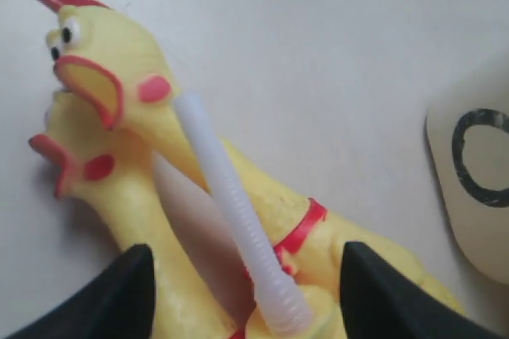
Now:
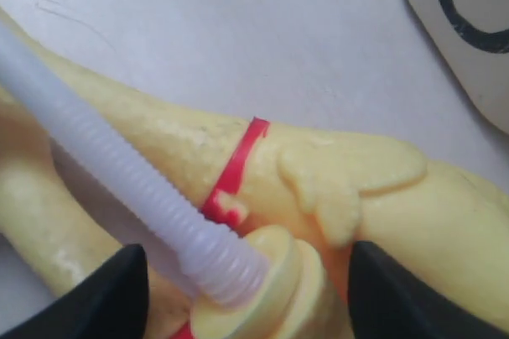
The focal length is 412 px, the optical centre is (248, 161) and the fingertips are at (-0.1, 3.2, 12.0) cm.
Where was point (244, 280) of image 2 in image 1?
[296, 320]
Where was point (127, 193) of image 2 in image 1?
[241, 238]
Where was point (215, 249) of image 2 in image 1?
[284, 293]
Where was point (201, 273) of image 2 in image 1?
[269, 306]
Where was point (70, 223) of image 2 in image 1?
[162, 232]
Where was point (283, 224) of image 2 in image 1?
[321, 287]
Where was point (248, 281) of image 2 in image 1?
[298, 322]
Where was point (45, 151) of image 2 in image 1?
[152, 170]
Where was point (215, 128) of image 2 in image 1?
[290, 201]
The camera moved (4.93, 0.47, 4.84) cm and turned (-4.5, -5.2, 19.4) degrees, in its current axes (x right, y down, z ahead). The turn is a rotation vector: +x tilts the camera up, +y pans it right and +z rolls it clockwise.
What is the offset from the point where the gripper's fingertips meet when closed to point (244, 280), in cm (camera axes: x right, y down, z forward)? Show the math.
In image 1: (296, 320)
Lens distortion: small
Corrected for the turn = (296, 320) rotated by (4.5, 5.2, -19.4) degrees = (377, 256)
Disparity in x = 377 - 244 = 133 px
Pixels from centre = 377 - 248 = 129 px
Depth = (focal length * move right - pixels from centre * move ahead) / disparity = (412 * 4.93 - 129 * 4.84) / 133 = (2031.16 - 624.36) / 133 = 1406.8 / 133 = 10.6 cm
Right of the camera = (x - centre x) * depth / focal length = (244 - 248) * 10.6 / 412 = -0.1 cm
Down from the camera = (y - centre y) * depth / focal length = (280 - 161) * 10.6 / 412 = 3.1 cm
Offset = (right, down, depth) - fingertips = (-0.1, 3.1, 10.6) - (-0.1, 3.2, 12.0) = (0.0, -0.1, -1.4) cm
Would the fingertips close on that exact spot? yes
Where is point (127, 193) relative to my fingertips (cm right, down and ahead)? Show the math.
In image 1: (241, 238)
Lens distortion: small
Corrected for the turn = (241, 238) rotated by (4.5, 5.2, -19.4) degrees = (298, 198)
Disparity in x = 298 - 127 = 171 px
Pixels from centre = 298 - 248 = 50 px
Depth = (focal length * move right - pixels from centre * move ahead) / disparity = (412 * 4.93 - 50 * 4.84) / 171 = (2031.16 - 242) / 171 = 1789.16 / 171 = 10.5 cm
Right of the camera = (x - centre x) * depth / focal length = (127 - 248) * 10.5 / 412 = -3.1 cm
Down from the camera = (y - centre y) * depth / focal length = (193 - 161) * 10.5 / 412 = 0.8 cm
Offset = (right, down, depth) - fingertips = (-3.1, 0.8, 10.5) - (-0.1, 3.2, 12.0) = (-3.0, -2.4, -1.5) cm
Would the fingertips close on that exact spot? no
